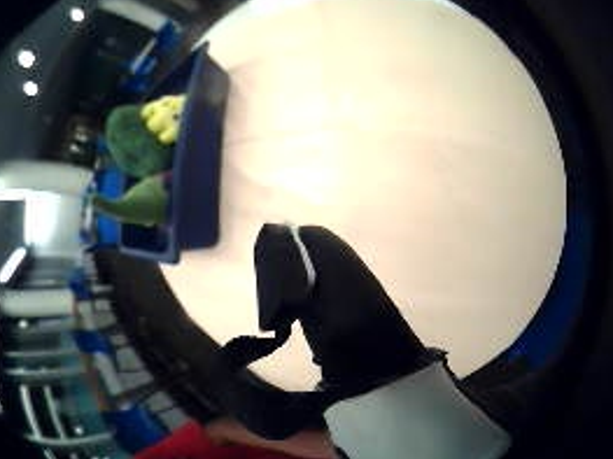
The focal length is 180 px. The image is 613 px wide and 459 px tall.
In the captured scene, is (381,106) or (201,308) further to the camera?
(201,308)

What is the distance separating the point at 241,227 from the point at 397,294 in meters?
0.217

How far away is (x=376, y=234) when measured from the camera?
0.658 ft

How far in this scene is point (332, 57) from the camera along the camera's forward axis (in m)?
0.206

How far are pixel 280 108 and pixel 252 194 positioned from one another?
0.137 m

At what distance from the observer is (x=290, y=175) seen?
0.752ft

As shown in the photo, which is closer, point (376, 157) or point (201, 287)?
point (376, 157)

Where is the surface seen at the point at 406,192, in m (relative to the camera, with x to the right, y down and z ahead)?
(0.110, -0.037, 0.190)

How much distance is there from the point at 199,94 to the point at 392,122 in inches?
10.78

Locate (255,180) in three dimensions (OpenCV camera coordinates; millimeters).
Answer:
(-70, -70, 244)

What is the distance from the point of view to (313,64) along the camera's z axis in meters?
0.215

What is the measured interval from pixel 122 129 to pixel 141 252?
0.655 feet

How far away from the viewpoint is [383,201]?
0.648ft

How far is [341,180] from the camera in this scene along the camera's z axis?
211mm

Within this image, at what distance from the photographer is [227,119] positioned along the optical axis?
0.857 feet

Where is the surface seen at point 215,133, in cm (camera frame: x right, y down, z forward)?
(-13.9, -15.9, 24.3)

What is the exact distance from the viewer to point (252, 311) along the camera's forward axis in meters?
0.246

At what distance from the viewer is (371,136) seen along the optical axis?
199 mm

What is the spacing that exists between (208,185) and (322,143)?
172 millimetres

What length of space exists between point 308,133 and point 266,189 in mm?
94
